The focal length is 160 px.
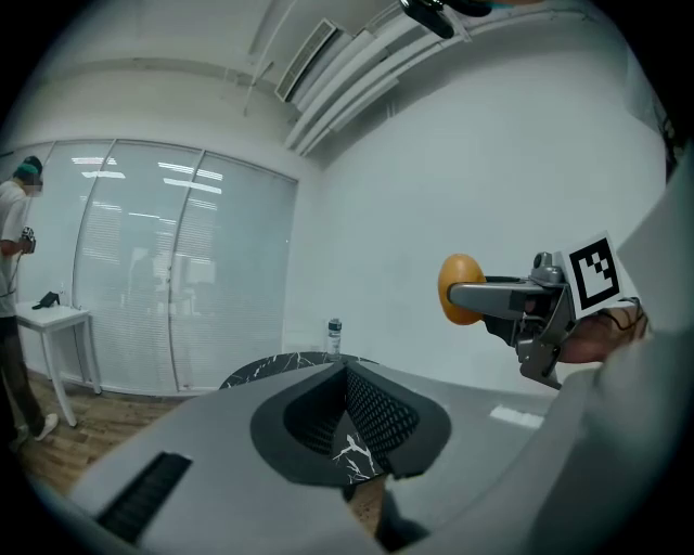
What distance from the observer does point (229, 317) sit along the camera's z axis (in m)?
1.293

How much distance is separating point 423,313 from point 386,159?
1142 mm

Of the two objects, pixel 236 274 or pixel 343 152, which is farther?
pixel 343 152

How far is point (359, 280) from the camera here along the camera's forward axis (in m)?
1.177

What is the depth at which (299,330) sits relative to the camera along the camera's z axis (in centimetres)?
137.6

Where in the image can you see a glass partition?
(163, 271)

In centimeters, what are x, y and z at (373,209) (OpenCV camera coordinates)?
(19.4, -50.1, 114.7)

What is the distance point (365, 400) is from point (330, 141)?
2.619 metres

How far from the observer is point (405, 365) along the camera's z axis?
0.829 metres

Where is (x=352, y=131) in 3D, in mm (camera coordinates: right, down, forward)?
(64, -1644, 1481)

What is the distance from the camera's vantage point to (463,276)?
0.517 ft

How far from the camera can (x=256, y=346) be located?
1431mm

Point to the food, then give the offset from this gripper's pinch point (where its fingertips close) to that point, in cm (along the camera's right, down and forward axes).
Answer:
(459, 269), offset (11.7, -6.3, 5.3)

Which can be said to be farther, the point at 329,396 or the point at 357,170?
the point at 357,170

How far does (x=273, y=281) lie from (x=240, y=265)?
36.2 centimetres

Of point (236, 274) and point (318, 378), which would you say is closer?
point (318, 378)

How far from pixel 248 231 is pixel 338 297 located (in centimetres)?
107.3

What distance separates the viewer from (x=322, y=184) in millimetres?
1792

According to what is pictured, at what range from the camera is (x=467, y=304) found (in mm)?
140
